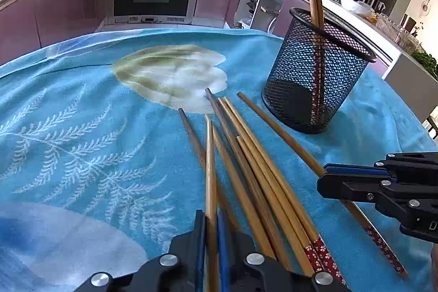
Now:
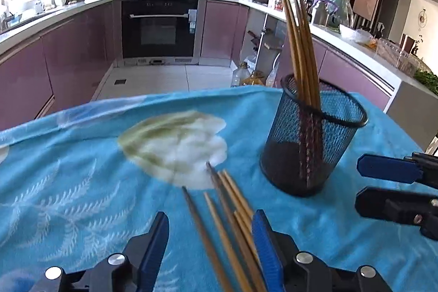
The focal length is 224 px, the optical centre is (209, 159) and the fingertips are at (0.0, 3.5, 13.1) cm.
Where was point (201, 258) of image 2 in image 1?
[201, 185]
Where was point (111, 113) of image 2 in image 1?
[104, 43]
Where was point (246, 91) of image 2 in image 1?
[247, 33]
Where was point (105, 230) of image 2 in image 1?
[90, 153]
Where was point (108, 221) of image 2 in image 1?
[94, 144]
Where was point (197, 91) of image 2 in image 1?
[196, 28]
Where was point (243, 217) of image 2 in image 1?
[246, 143]
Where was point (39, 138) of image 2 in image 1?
[25, 71]
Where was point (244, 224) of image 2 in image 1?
[249, 150]
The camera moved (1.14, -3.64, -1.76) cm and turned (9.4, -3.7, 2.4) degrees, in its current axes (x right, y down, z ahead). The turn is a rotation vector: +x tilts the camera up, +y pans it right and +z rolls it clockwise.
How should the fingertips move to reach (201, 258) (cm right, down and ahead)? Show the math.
Match in image 1: (201, 185)
Lens distortion: too large to triangulate
Depth ≈ 16.3 cm
Right of the camera ≈ -0.6 cm
Down from the camera ≈ 7.8 cm
From the fingertips = (right, down, depth) - fingertips = (-0.6, 7.8, 16.3) - (0.0, 3.5, 13.1) = (-0.6, 4.3, 3.2) cm
Is that point where the fingertips would close? no
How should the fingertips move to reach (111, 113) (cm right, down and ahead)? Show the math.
Match in image 1: (104, 43)
Lens distortion: too large to triangulate
Depth ≈ 26.6 cm
Right of the camera ≈ -12.8 cm
Down from the camera ≈ -6.0 cm
From the fingertips = (right, down, depth) - fingertips = (-12.8, -6.0, 26.6) - (0.0, 3.5, 13.1) = (-12.8, -9.5, 13.5) cm
Is that point where the fingertips would close? no
